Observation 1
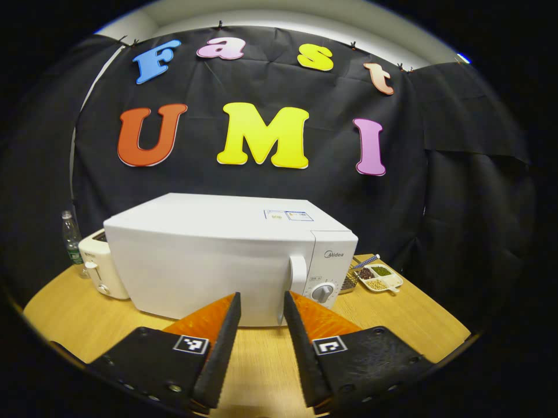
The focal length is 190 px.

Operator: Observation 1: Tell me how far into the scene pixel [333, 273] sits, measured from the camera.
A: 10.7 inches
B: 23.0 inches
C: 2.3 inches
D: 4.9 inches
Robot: A
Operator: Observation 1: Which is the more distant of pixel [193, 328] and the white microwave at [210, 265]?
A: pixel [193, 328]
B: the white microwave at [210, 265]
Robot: B
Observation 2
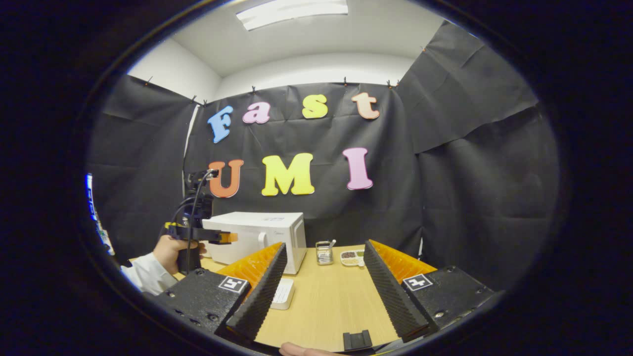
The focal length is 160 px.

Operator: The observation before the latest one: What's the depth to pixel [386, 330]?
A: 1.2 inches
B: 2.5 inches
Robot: B
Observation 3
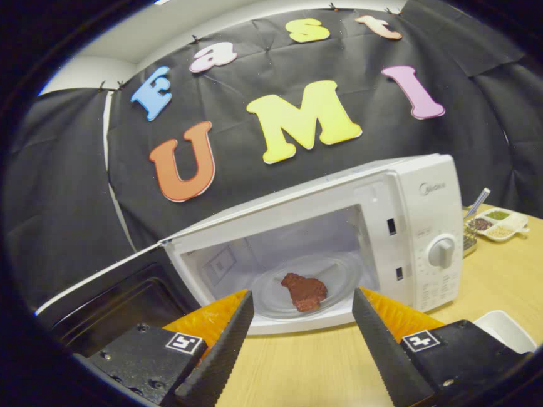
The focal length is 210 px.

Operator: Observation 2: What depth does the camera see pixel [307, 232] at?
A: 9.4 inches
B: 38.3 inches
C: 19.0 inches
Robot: B
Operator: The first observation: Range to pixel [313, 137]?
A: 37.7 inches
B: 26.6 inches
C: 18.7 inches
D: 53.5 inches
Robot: B
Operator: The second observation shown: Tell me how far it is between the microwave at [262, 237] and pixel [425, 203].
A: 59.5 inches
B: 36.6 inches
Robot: B
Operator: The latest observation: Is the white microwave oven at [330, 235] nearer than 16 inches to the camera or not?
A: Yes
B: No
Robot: B
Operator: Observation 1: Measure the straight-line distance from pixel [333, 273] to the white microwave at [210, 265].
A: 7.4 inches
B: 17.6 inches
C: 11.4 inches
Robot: A
